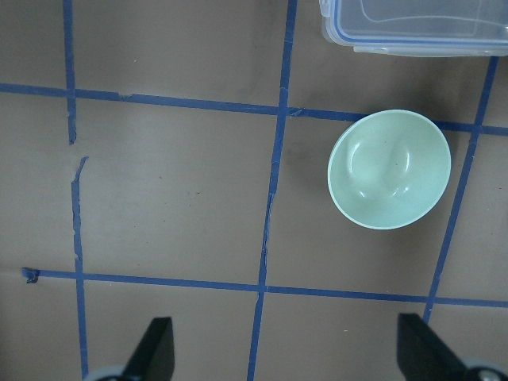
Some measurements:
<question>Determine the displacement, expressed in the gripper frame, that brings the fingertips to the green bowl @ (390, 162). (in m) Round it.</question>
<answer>0.15 meters right, 0.06 meters up, 0.30 meters forward</answer>
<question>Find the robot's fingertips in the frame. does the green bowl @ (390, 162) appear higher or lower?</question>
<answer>higher</answer>
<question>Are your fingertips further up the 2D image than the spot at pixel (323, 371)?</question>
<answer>yes</answer>
